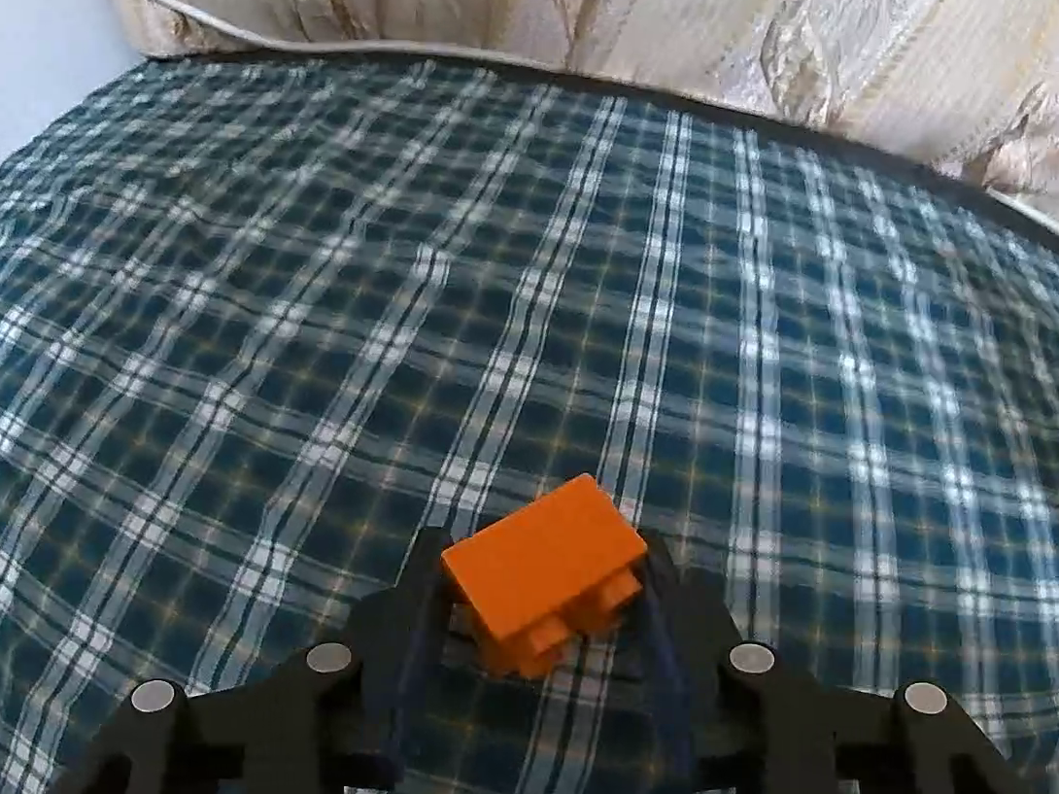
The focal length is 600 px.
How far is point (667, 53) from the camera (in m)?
0.320
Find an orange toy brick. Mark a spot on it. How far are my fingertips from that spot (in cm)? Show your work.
Where the fingertips would meet: at (535, 543), depth ≈ 13.1 cm
Orange toy brick: at (547, 572), depth ≈ 9.9 cm
Ahead = object depth − fingertip depth = 9.9 − 13.1 = -3.2 cm
Right of the fingertips ≈ 0.2 cm
Down from the fingertips ≈ -0.3 cm
Straight-line distance = √(ahead² + right² + down²) = √((-3.2)² + 0.2² + (-0.3)²) = 3.2 cm
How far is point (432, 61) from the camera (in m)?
0.329
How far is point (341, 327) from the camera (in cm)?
18.1
